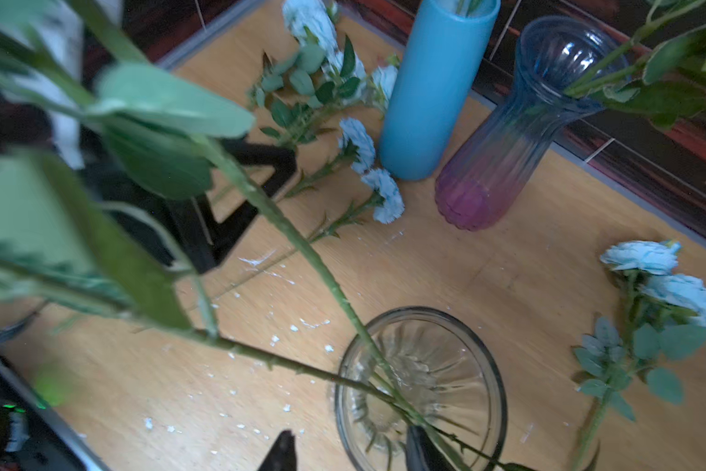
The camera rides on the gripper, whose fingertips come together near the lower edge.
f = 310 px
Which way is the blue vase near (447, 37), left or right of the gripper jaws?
right
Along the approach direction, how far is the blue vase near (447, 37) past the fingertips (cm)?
30.4 centimeters forward.
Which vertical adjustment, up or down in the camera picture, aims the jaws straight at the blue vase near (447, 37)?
Up.
